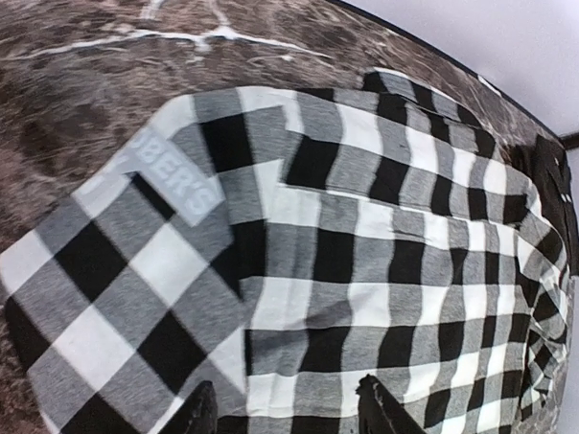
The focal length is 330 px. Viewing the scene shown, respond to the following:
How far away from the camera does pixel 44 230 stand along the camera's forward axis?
6.50 inches

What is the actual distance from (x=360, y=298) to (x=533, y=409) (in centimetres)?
42.9

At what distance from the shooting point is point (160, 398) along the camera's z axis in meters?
0.16

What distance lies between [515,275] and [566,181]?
25.9 centimetres

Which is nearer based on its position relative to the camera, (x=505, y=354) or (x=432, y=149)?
(x=432, y=149)

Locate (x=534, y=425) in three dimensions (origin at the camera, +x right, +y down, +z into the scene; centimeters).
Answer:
(45.2, 37.9, 39.9)

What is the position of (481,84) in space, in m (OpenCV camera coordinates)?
(0.287, -0.197, 0.407)

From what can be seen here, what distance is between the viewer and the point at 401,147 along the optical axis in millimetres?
276

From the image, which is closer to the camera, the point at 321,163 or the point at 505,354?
the point at 321,163

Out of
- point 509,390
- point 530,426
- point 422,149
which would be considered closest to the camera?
point 422,149

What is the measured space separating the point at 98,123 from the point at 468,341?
0.40 m

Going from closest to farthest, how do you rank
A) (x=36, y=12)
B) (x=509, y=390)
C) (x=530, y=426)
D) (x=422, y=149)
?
(x=36, y=12)
(x=422, y=149)
(x=509, y=390)
(x=530, y=426)

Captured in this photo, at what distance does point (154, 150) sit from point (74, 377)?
0.15 meters

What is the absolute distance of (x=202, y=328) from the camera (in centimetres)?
16.6

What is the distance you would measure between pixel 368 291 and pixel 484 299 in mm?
179

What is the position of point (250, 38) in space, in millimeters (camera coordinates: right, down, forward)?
(-32, -152, 252)

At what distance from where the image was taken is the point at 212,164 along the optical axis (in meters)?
0.22

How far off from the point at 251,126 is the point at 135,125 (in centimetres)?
8.2

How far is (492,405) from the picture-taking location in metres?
0.32

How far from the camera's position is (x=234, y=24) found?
0.25m

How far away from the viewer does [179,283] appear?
0.18 m

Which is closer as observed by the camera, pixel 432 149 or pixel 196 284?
pixel 196 284

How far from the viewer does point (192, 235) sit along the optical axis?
187 mm
